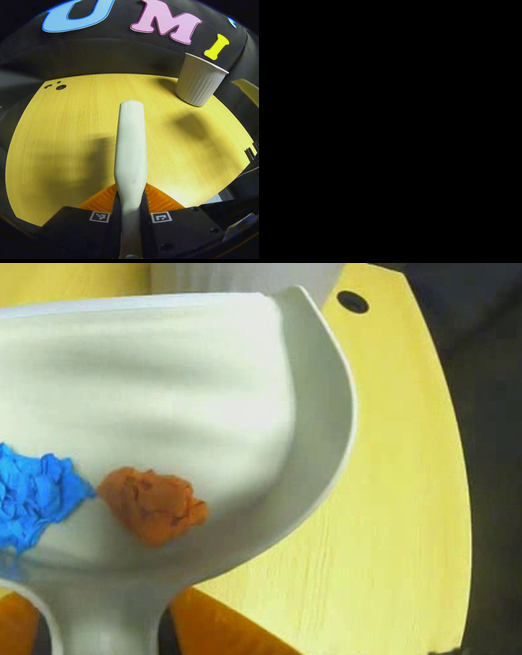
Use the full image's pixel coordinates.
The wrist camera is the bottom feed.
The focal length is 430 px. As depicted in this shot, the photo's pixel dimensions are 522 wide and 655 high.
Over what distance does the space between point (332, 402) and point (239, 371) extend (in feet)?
0.145

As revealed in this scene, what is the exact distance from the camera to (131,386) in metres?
0.168

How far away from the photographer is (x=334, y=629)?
28.1 centimetres

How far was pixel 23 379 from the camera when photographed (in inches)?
6.08

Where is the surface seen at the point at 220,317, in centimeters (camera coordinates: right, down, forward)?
(-1.5, -7.0, 17.4)

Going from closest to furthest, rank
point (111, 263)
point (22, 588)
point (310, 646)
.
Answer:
1. point (22, 588)
2. point (310, 646)
3. point (111, 263)

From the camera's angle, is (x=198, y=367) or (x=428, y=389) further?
(x=428, y=389)

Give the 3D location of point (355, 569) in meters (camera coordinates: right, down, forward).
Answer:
(0.078, 0.095, 0.305)

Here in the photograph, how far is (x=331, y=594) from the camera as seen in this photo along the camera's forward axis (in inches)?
11.48

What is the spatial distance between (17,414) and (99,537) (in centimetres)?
7.0

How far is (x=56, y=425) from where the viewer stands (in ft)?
0.522

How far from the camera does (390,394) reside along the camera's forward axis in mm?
391

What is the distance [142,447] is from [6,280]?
0.342 metres

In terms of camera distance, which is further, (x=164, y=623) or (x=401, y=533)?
(x=401, y=533)

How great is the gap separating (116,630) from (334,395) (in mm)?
122

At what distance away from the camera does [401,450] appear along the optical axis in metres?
0.365

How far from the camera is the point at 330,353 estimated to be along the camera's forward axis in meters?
0.166
